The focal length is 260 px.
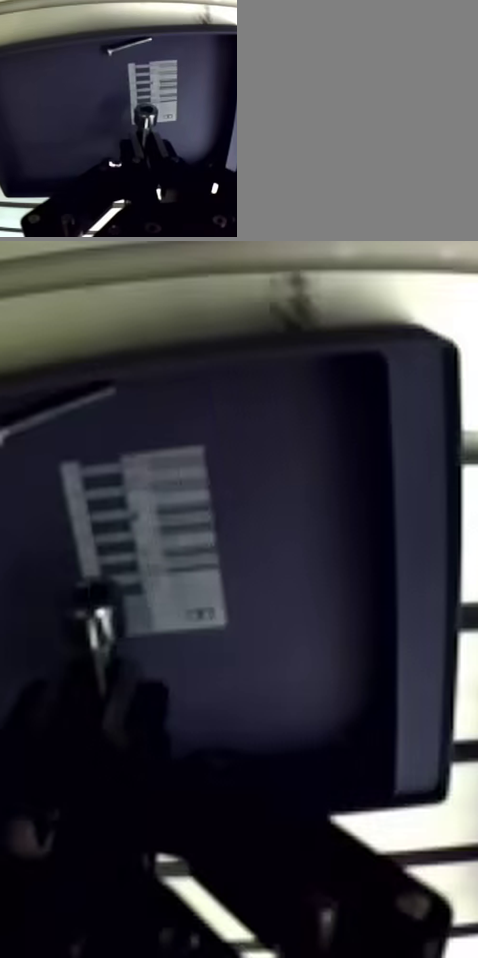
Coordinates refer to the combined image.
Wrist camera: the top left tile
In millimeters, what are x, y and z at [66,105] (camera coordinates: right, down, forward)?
(-39, -10, 190)

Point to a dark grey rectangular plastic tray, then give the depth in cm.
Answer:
(39, 117), 19.4 cm

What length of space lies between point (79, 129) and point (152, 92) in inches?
2.52

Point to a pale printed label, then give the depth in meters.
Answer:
(153,84), 0.185 meters

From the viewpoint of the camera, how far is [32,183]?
0.215 meters

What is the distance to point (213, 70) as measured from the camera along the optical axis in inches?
7.17

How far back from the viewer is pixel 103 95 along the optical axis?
187 millimetres

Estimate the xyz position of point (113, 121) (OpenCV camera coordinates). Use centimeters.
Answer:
(-0.4, 0.2, 19.8)

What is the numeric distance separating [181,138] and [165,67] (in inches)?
2.56

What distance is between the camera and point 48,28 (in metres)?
0.166

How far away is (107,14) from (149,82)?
5.8 centimetres

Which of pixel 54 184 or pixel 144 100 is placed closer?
pixel 144 100

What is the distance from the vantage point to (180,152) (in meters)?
0.217

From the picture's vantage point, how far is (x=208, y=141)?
21.3 centimetres

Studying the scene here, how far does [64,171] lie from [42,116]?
0.190ft

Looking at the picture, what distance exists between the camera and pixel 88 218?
11.5 centimetres

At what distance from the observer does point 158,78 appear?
0.600ft

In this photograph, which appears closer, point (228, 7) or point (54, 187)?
point (228, 7)

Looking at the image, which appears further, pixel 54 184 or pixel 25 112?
pixel 54 184
